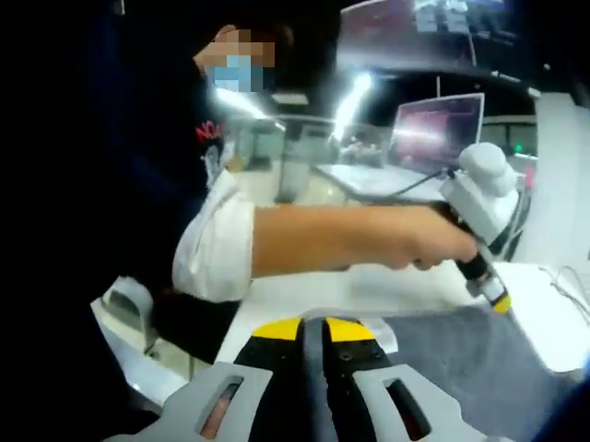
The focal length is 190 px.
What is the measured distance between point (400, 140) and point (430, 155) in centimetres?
15.6

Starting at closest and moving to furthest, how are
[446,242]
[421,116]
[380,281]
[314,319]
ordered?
1. [446,242]
2. [314,319]
3. [380,281]
4. [421,116]

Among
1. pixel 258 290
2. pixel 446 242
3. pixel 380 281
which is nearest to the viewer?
pixel 446 242

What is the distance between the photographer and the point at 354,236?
16.4 cm

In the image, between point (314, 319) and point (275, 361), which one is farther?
point (314, 319)

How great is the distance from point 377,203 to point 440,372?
229mm

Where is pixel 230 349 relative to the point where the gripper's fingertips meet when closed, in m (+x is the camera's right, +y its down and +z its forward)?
(-0.080, 0.053, 0.016)

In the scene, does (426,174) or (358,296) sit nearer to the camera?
(358,296)

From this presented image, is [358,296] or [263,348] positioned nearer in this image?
[263,348]

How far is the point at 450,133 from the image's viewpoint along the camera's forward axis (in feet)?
1.034

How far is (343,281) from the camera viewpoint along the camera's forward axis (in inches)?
10.29

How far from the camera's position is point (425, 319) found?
0.611 ft

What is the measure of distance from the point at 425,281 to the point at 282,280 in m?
0.225

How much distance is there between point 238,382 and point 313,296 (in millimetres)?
181

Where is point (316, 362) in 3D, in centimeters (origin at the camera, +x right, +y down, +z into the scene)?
(0.9, 11.3, 13.9)

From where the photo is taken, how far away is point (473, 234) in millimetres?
139

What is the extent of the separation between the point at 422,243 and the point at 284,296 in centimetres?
16.1

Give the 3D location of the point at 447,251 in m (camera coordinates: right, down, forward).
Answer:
(0.129, 0.020, 0.145)

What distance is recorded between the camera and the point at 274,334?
87mm

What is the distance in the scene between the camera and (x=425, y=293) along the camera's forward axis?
23.9 cm

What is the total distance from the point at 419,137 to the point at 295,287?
0.486 meters

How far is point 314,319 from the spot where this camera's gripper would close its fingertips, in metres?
0.073

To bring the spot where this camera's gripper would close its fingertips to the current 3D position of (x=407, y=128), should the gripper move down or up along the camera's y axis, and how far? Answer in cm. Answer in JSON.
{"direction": "up", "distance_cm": 35.9}

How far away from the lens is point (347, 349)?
0.249 feet

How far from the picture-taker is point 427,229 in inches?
5.92

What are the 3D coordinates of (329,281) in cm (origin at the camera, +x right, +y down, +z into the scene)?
(3.2, 7.1, 26.0)

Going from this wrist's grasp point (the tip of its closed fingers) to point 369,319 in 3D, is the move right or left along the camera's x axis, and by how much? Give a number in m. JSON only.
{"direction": "right", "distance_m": 0.059}
